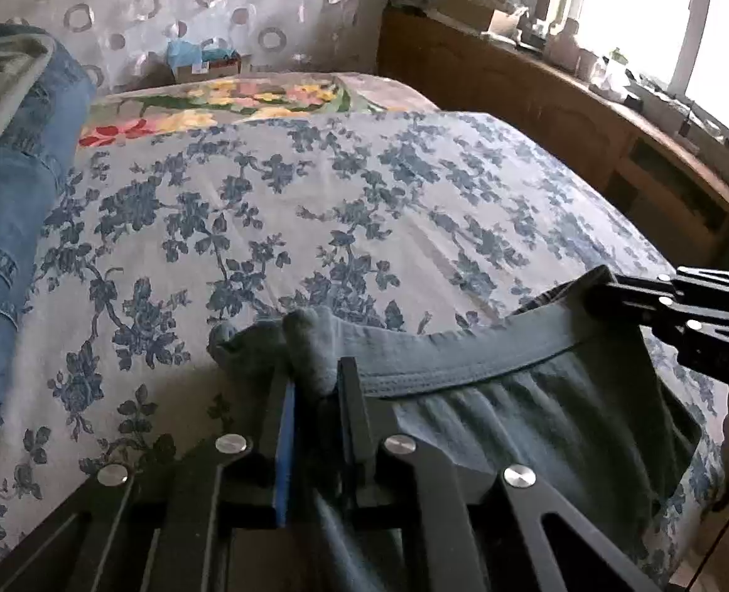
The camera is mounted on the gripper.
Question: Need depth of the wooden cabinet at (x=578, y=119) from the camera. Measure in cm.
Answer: 111.1 cm

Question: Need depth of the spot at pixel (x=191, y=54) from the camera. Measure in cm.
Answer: 137.2 cm

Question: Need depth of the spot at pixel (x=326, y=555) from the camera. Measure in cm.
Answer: 9.7 cm

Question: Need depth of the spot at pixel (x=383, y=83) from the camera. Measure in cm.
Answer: 124.3 cm

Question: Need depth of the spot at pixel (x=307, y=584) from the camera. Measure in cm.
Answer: 11.0 cm

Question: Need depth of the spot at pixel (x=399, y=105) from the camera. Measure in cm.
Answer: 110.7 cm

